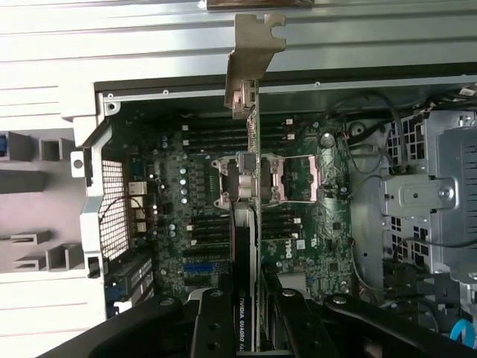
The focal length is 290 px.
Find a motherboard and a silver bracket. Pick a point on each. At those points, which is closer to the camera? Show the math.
Motherboard: at (186, 156), depth ≈ 40.6 cm
Silver bracket: at (416, 194), depth ≈ 34.0 cm
Depths: 34.0 < 40.6
Closer: silver bracket
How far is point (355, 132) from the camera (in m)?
0.432
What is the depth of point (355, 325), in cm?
9.3
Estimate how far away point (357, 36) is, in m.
0.433
